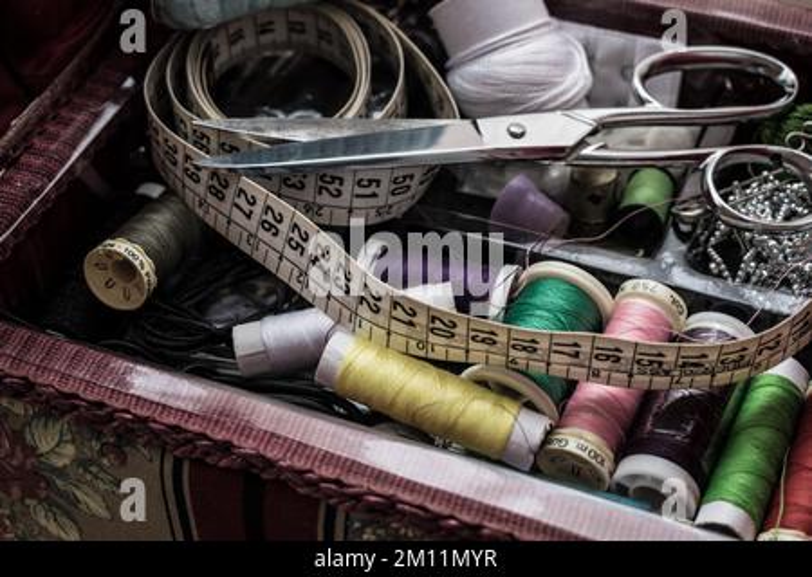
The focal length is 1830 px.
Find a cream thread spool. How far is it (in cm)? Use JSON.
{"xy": [515, 440], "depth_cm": 43.1}
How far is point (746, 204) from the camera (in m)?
0.469
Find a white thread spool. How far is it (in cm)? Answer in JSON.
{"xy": [304, 336], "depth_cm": 45.5}
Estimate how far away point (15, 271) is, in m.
0.463
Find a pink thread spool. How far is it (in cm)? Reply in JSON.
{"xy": [607, 402], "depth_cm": 44.5}
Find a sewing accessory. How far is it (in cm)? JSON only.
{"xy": [524, 128], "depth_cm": 46.9}
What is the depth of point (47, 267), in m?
0.478
